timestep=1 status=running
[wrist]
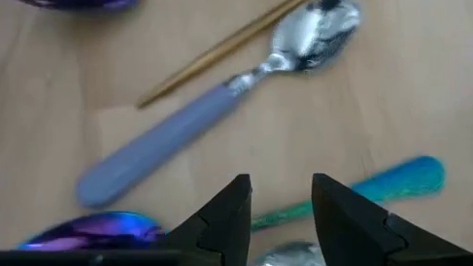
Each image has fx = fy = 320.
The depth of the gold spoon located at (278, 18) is 17.9 cm.
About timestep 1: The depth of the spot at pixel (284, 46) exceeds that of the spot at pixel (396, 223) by 9.8 cm.
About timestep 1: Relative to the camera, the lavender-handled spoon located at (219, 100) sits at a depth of 16.0 cm.
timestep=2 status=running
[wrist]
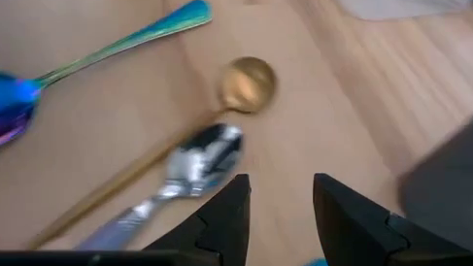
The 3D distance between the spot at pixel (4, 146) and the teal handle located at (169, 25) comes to 13.5 cm.
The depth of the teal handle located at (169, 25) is 24.6 cm.
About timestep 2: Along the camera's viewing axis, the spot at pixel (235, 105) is 22.0 cm out.
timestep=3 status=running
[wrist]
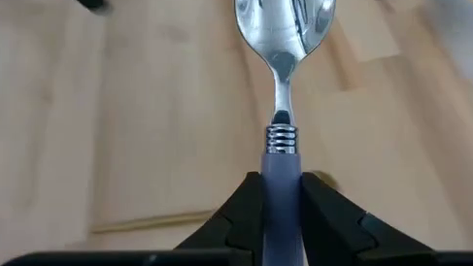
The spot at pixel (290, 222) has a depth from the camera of 9.6 cm.
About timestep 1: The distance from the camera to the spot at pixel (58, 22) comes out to 17.4 cm.
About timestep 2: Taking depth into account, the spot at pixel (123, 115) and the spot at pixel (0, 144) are 6.5 cm apart.
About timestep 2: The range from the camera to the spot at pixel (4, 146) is 18.2 cm.
